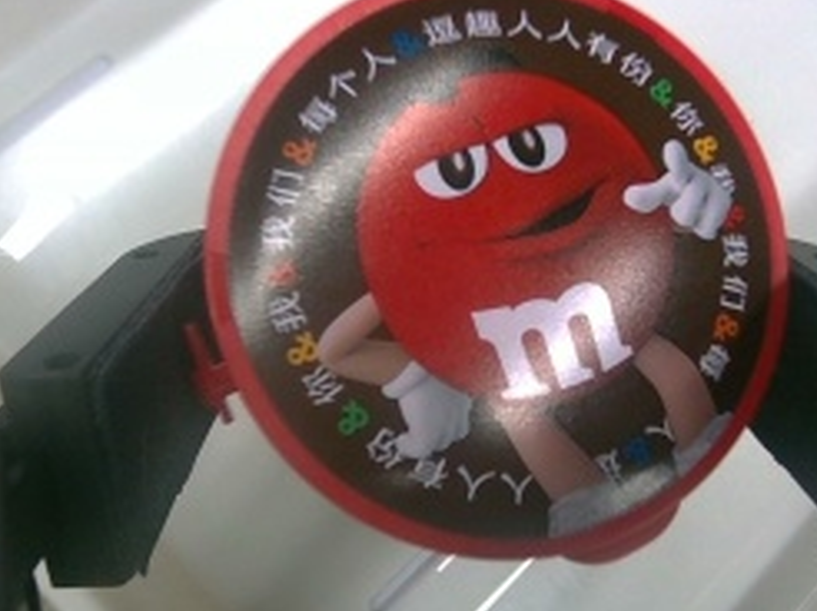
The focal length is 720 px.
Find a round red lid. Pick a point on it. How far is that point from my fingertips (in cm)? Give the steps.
Where the fingertips would meet: pixel (493, 312), depth ~ 11.2 cm
Round red lid: pixel (496, 257), depth ~ 6.9 cm
Ahead = object depth - fingertip depth = 6.9 - 11.2 = -4.3 cm
Right of the fingertips ~ -0.3 cm
Down from the fingertips ~ -0.6 cm
Straight-line distance = sqrt(ahead**2 + right**2 + down**2) = sqrt((-4.3)**2 + (-0.3)**2 + (-0.6)**2) = 4.4 cm
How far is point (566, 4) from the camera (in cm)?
7.4
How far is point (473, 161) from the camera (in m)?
0.07
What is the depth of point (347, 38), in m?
0.07
